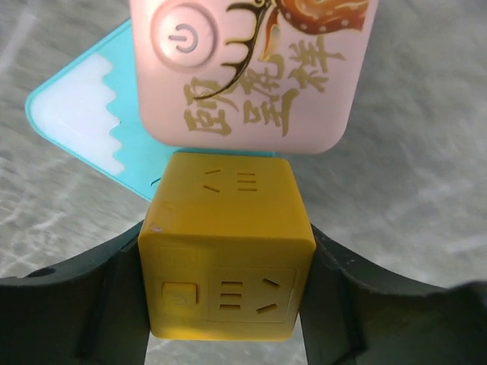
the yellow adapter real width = 0.058 m
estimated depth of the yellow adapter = 0.098 m
